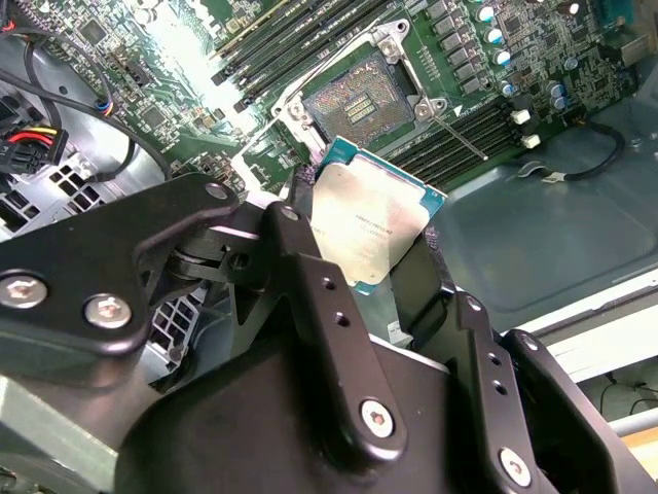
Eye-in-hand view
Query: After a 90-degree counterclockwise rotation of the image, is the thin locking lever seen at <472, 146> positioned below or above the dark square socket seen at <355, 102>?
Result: above
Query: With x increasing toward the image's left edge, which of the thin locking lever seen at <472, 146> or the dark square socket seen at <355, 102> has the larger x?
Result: the dark square socket
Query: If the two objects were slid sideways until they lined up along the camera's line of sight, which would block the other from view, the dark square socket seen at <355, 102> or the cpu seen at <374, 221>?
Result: the cpu
